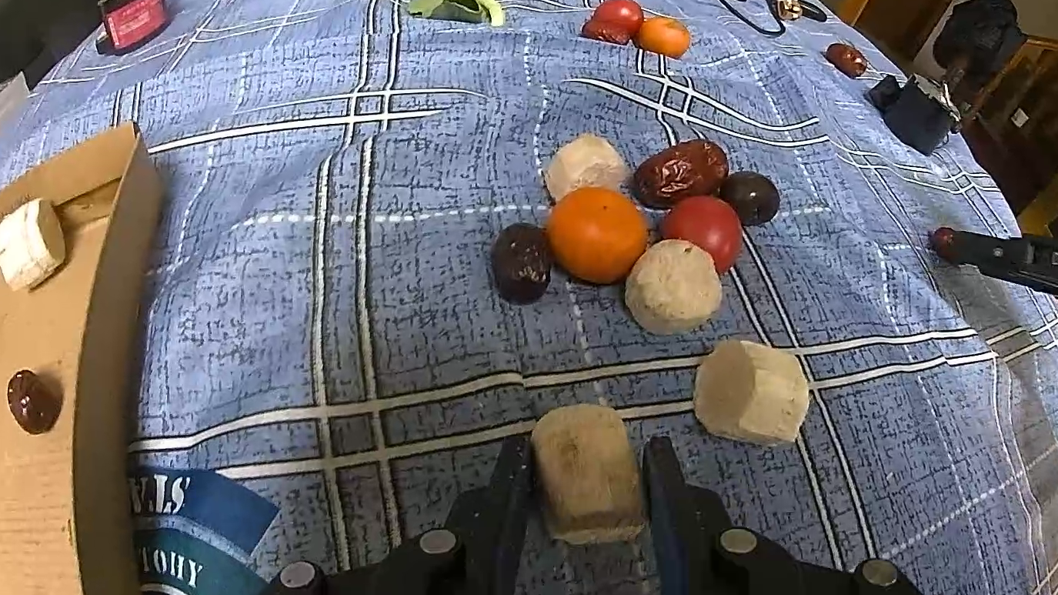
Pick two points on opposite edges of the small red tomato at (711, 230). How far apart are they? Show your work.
Physical size ≈ 2.8 cm
Opposite edges: (674, 207), (740, 248)
Size in the image = √((740 − 674)² + (248 − 207)²) = 78 px
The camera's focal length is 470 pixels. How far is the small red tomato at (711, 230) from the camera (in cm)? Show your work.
Depth = focal length × physical size / size in the image = 470 × 2.8 / 78 = 16.9 cm
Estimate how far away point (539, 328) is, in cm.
15.0
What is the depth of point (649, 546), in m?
0.123
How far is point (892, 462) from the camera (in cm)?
15.5
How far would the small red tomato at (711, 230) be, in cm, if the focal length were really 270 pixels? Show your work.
Depth = focal length × physical size / size in the image = 270 × 2.8 / 78 = 9.7 cm
